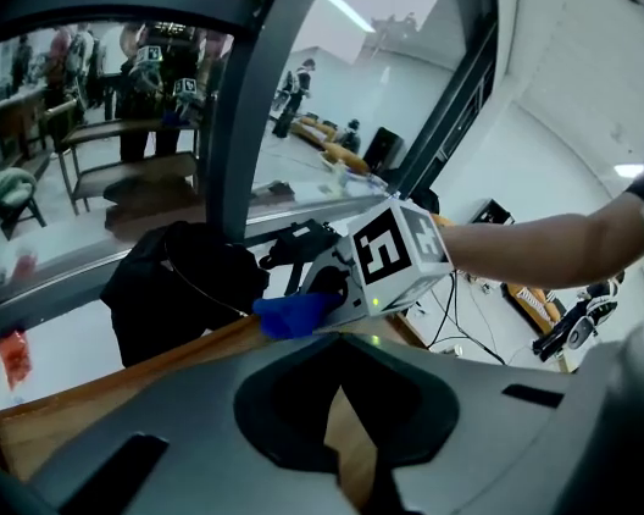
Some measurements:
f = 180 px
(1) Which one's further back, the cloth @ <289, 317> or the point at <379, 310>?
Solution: The cloth @ <289, 317> is further away.
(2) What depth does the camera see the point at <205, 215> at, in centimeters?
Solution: Roughly 54 cm from the viewpoint.
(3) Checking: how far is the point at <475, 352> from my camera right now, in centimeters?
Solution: I'd estimate 120 cm.
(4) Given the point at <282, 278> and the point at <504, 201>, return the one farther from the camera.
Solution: The point at <504, 201> is the farther one.
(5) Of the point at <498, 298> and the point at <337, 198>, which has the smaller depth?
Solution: The point at <337, 198> is closer to the camera.
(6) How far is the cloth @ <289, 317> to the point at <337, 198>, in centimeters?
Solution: Around 109 cm, point to point.
